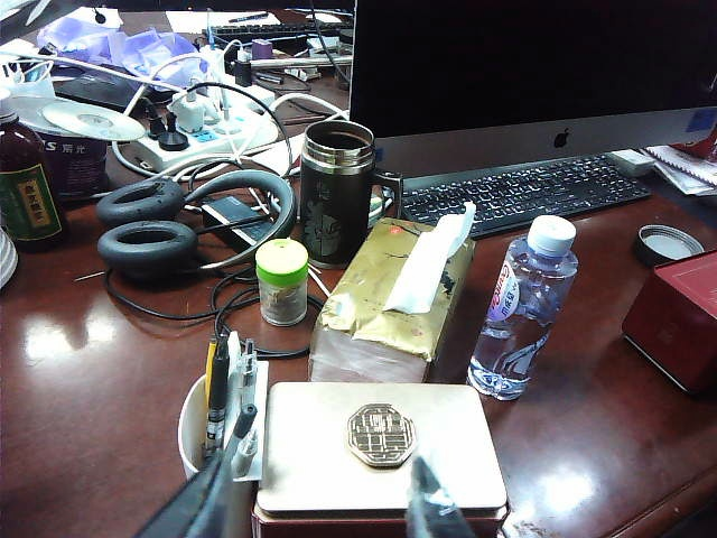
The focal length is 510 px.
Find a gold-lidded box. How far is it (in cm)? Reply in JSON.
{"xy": [381, 443], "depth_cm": 32.4}
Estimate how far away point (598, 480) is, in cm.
42.5
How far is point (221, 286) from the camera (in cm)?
56.1
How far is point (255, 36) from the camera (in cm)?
118.0
